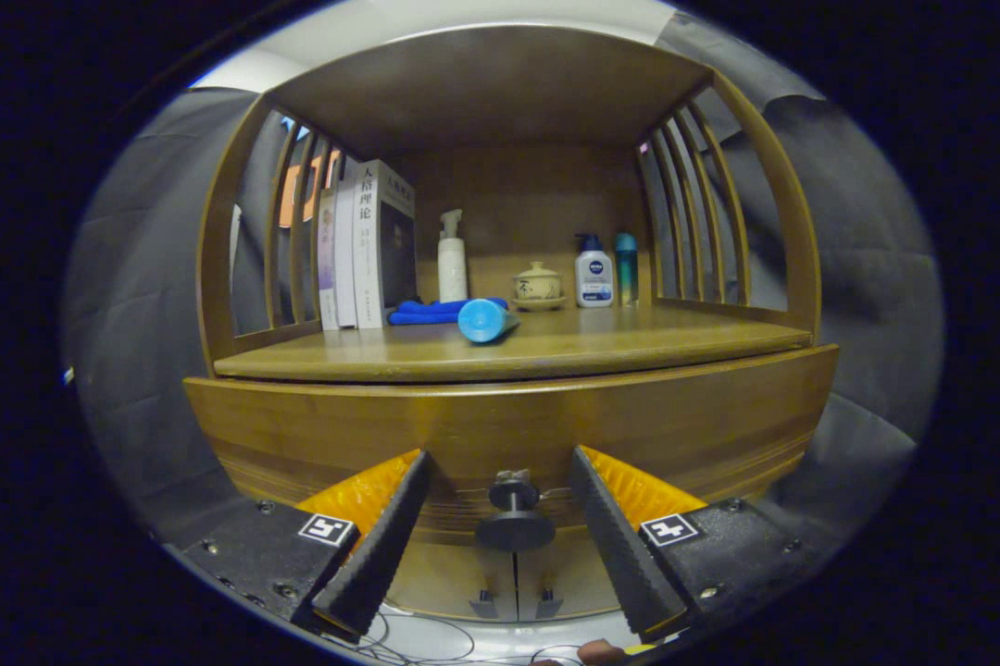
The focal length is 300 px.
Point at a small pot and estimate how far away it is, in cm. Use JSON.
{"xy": [537, 283], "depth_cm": 44.0}
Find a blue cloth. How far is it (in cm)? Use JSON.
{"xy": [438, 313], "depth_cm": 37.3}
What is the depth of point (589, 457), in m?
0.13
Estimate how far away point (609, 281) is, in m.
0.47
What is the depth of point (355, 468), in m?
0.14
